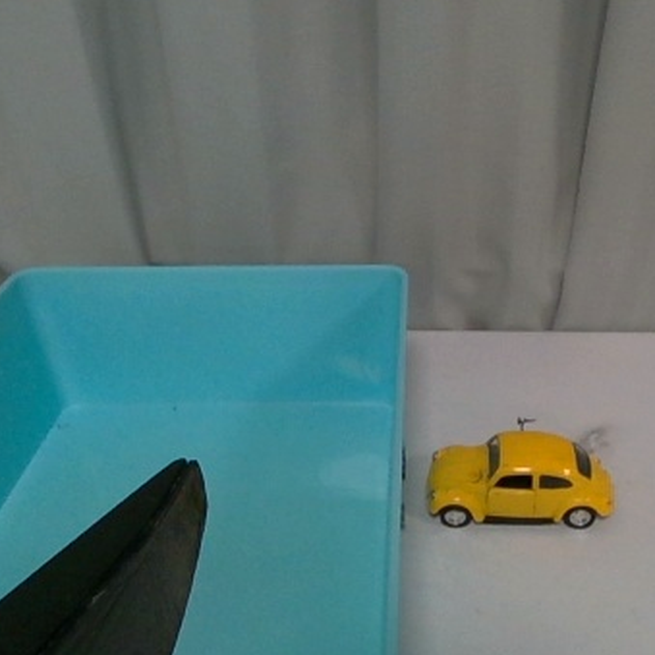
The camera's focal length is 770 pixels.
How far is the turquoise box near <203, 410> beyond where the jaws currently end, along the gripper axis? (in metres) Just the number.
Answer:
0.334
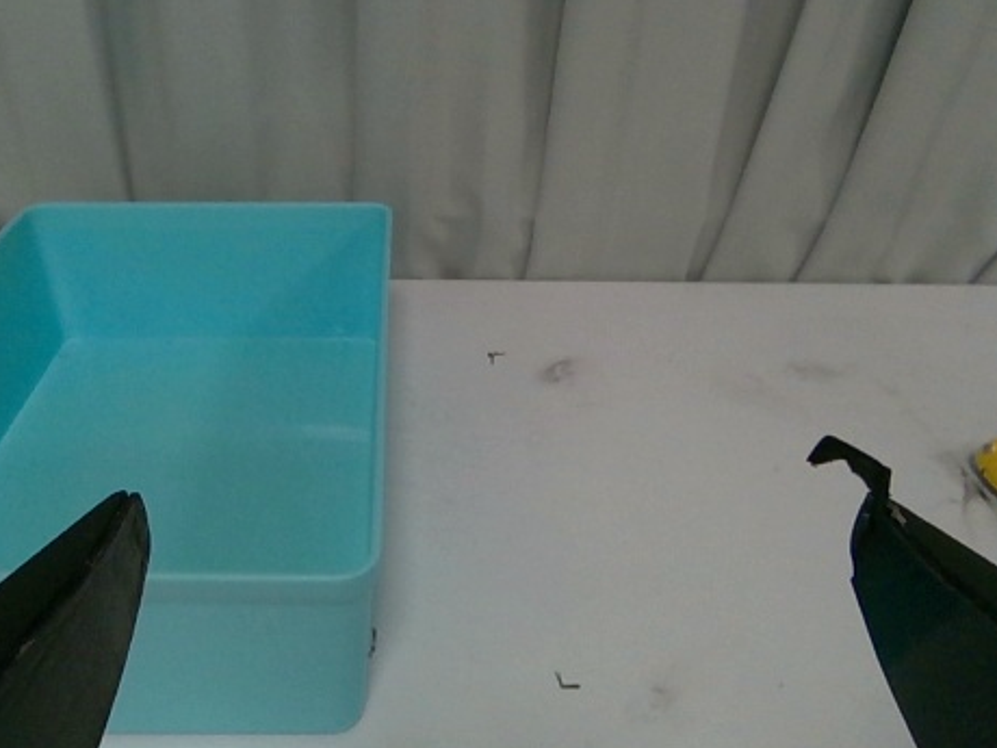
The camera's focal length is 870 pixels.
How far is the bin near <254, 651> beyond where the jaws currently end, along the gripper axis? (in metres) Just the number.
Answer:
0.138
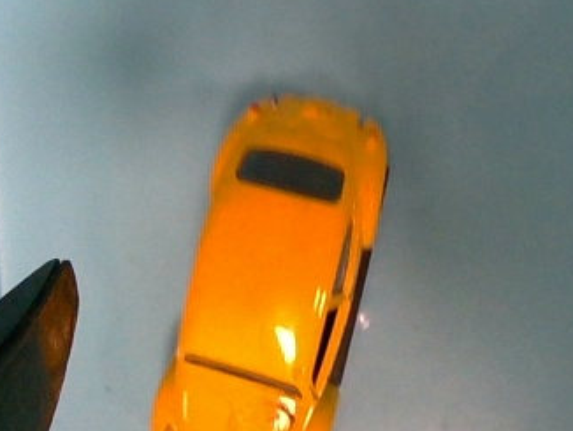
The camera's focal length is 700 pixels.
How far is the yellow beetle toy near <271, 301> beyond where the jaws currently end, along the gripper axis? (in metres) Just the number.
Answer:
0.038
